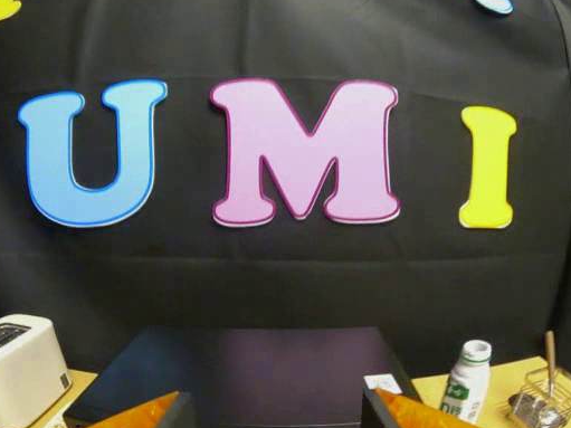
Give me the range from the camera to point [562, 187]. 29.8 in
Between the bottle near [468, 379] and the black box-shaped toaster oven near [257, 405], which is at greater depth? The bottle
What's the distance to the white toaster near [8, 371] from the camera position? 14.7 in
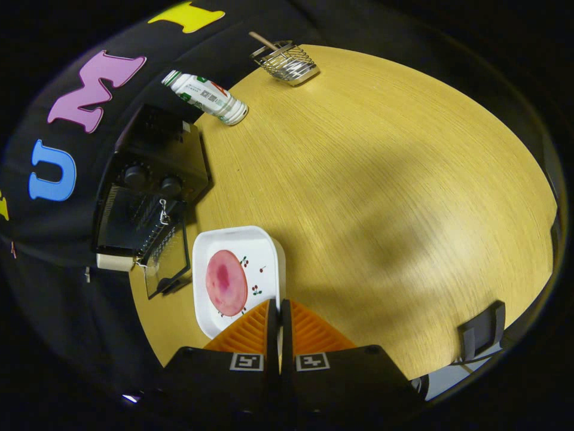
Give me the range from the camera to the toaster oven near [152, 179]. 9.9 in
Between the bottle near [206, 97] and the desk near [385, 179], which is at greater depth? The bottle
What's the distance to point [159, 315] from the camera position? 16.2 in
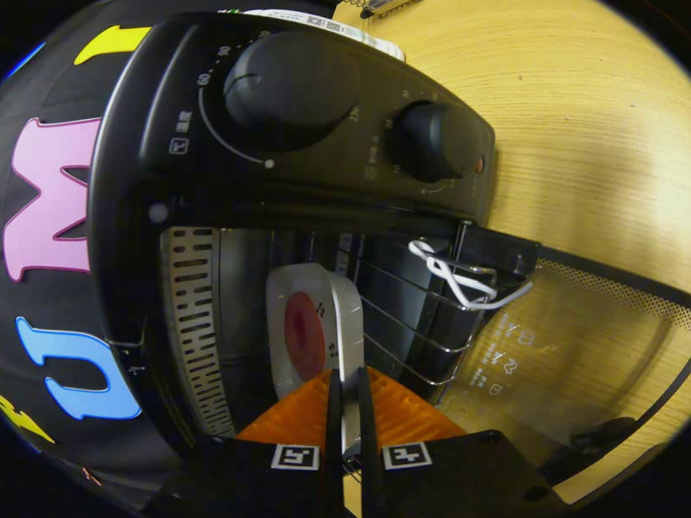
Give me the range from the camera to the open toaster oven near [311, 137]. 2.8 in
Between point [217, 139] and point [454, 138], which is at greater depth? Point [454, 138]
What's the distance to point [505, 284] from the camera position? 4.9 in
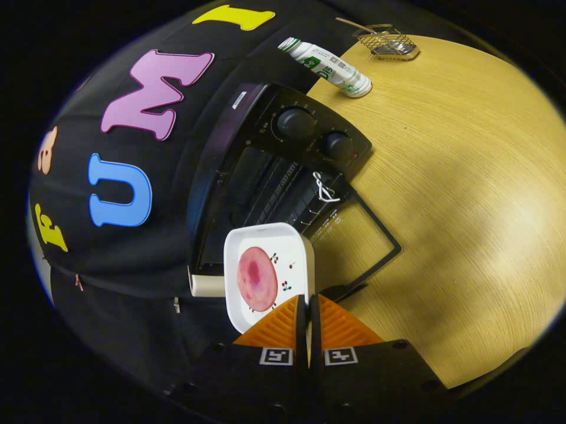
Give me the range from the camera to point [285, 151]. 8.0 in
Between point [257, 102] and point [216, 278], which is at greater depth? Point [216, 278]
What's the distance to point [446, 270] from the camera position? 6.0 in
